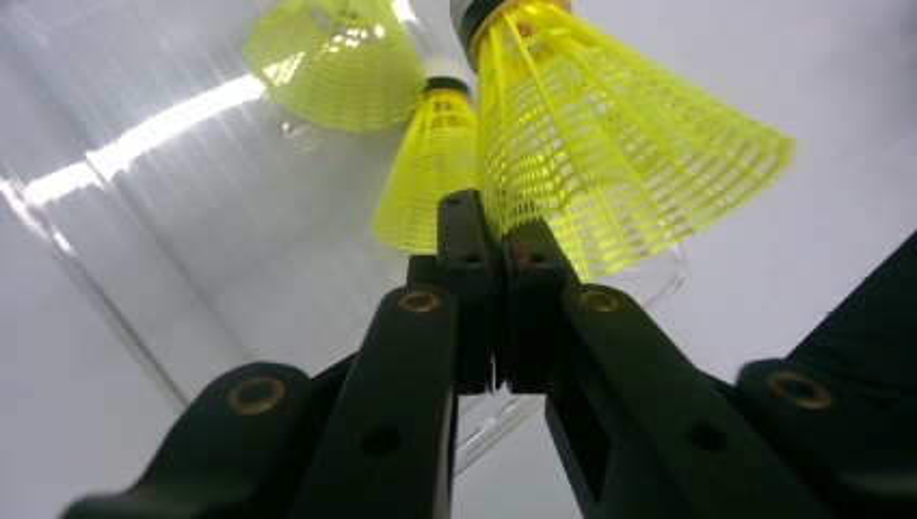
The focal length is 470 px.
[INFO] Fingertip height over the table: 0.113 metres.
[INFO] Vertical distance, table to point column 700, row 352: 0.000 metres.
